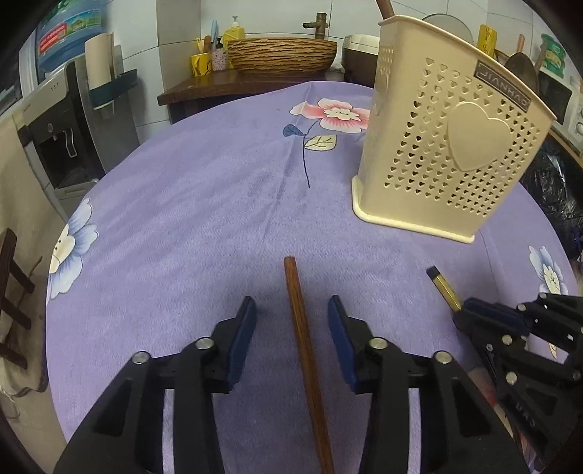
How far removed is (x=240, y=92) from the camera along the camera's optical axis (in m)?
0.53

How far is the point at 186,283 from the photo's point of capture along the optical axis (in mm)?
133

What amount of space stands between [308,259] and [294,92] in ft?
1.25

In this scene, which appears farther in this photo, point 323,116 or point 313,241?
point 323,116

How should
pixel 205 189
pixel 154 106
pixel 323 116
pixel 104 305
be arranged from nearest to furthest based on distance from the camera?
pixel 104 305
pixel 205 189
pixel 323 116
pixel 154 106

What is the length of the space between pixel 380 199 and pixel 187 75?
3.111 feet

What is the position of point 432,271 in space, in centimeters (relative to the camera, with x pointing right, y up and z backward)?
(10.6, -2.1, -14.5)

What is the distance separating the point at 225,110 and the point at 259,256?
29.3 centimetres

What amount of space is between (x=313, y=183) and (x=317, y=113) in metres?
0.19

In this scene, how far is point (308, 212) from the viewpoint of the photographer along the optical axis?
176 mm

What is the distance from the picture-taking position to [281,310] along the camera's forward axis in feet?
0.42

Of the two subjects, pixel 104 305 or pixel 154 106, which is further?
pixel 154 106

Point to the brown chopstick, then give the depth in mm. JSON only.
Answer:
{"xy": [304, 350], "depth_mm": 111}

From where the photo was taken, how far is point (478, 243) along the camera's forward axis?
0.562ft

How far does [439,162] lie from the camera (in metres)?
0.12

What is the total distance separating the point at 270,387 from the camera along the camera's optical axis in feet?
0.33

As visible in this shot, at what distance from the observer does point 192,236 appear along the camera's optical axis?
156mm

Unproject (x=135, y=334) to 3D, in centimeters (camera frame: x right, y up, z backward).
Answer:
(-9.9, -5.7, -10.8)
